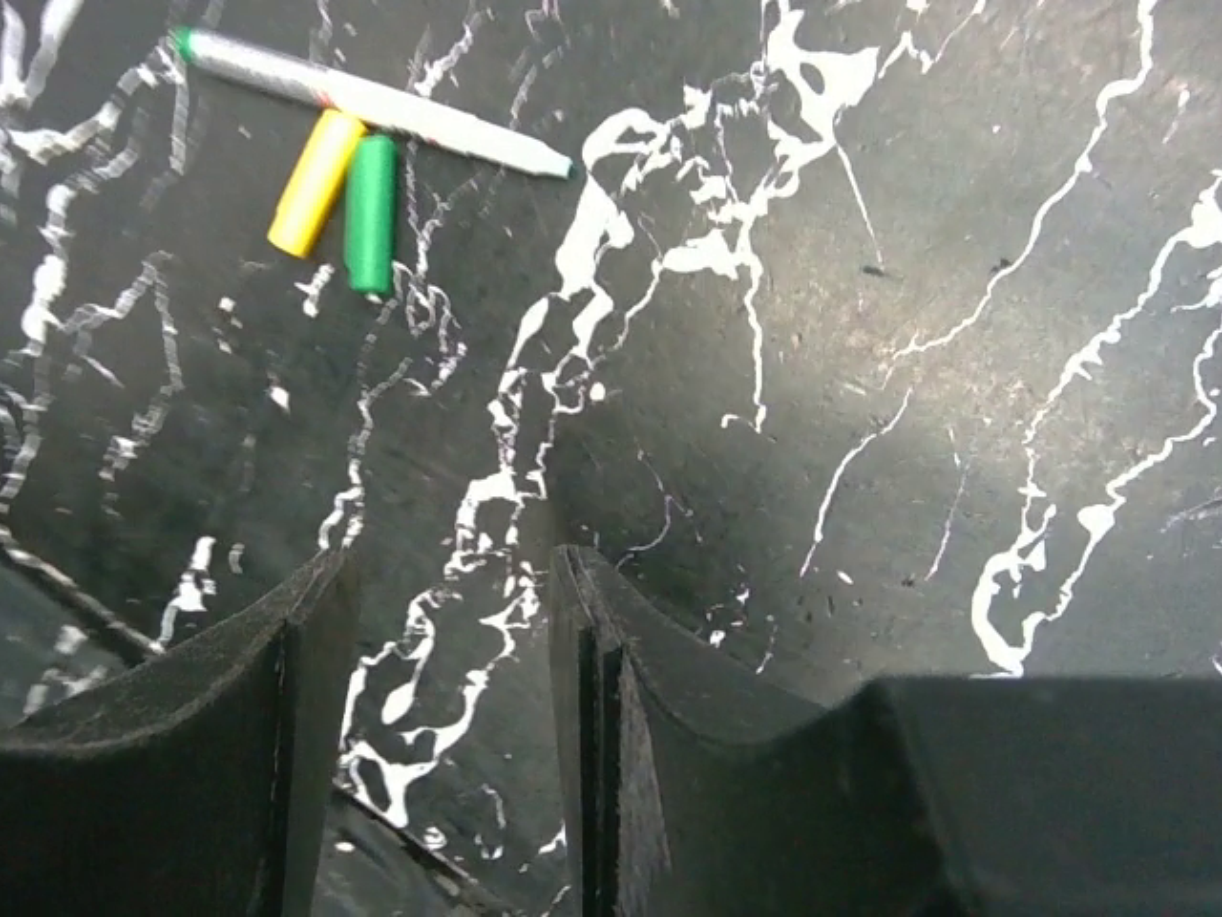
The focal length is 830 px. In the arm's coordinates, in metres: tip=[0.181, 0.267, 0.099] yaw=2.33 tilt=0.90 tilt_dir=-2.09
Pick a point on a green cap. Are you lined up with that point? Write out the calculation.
Green cap: pixel (369, 182)
Where the gripper would land, going straight down: (563, 519)
Gap right in the image ≈ -0.051 m
Gap up in the image ≈ 0.093 m
Image right, in the arm's axes = (cos(yaw), sin(yaw)) = (cos(2.33), sin(2.33)) = (-0.688, 0.725)
Image up, in the arm's axes = (-sin(yaw), cos(yaw)) = (-0.725, -0.688)
Move = gap right × image right + gap up × image up = -0.051 × (-0.688, 0.725) + 0.093 × (-0.725, -0.688) = (-0.032, -0.101) m
Goal = tip + move = (0.181, 0.267) + (-0.032, -0.101) = (0.149, 0.166) m
Length of the move = √((-0.032)² + (-0.101)²) = 0.106 m
Lined up (within 0.02 m)? 0.106 ≥ 0.02, so no
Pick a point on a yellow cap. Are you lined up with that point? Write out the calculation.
Yellow cap: pixel (308, 199)
Where the gripper would land, going straight down: (563, 519)
Gap right in the image ≈ -0.071 m
Gap up in the image ≈ 0.091 m
Image right, in the arm's axes = (cos(yaw), sin(yaw)) = (cos(2.33), sin(2.33)) = (-0.688, 0.725)
Image up, in the arm's axes = (-sin(yaw), cos(yaw)) = (-0.725, -0.688)
Move = gap right × image right + gap up × image up = -0.071 × (-0.688, 0.725) + 0.091 × (-0.725, -0.688) = (-0.017, -0.114) m
Goal = tip + move = (0.181, 0.267) + (-0.017, -0.114) = (0.164, 0.153) m
Length of the move = √((-0.017)² + (-0.114)²) = 0.115 m
Lined up (within 0.02 m)? 0.115 ≥ 0.02, so no
